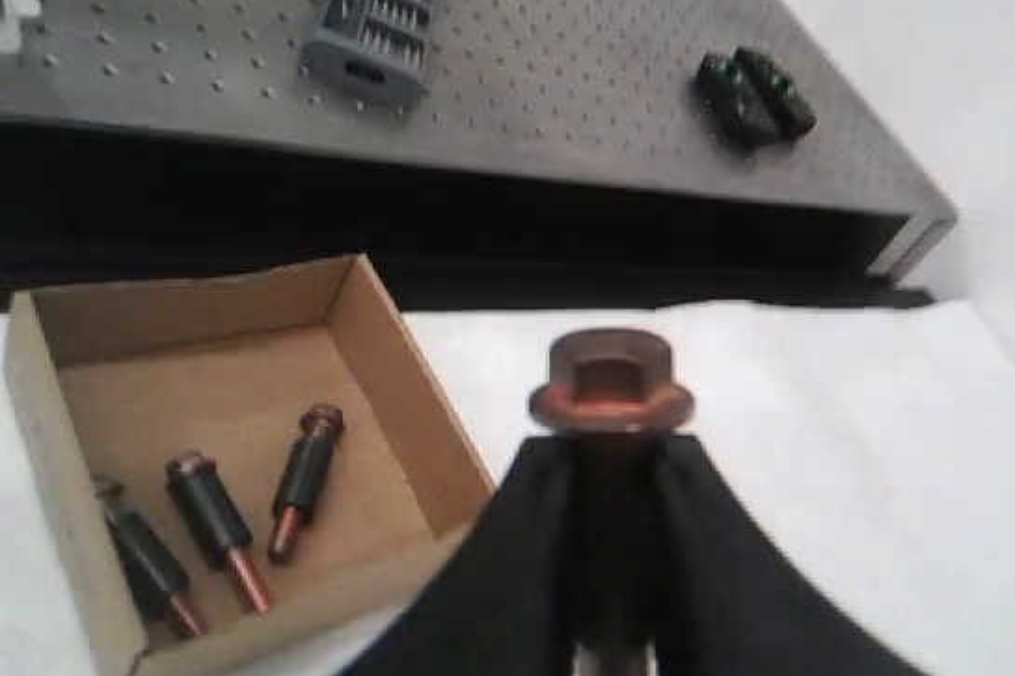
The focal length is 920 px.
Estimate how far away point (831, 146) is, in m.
0.898
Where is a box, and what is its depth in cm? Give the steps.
Position in the image: (131, 375)
Edges: (197, 280), (312, 632)
Size in pixels = √((312 − 197)² + (632 − 280)²) = 370 px
Actual size ≈ 18.2 cm
Distance from the camera = focal length × actual size / size in pixels = 920 × 18.2 / 370 = 45.3 cm
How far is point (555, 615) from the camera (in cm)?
8.6
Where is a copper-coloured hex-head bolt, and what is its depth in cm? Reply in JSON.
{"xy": [609, 384], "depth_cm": 10.9}
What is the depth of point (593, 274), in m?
0.640
